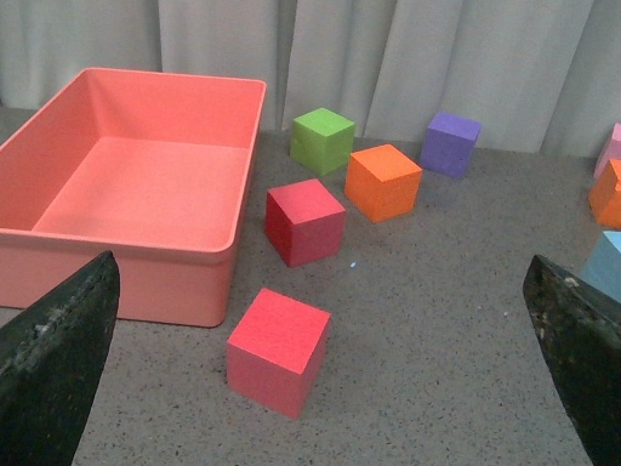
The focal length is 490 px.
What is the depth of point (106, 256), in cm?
9.7
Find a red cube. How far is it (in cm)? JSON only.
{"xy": [278, 351], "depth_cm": 33.8}
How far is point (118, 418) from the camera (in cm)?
35.2
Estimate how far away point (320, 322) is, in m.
0.361
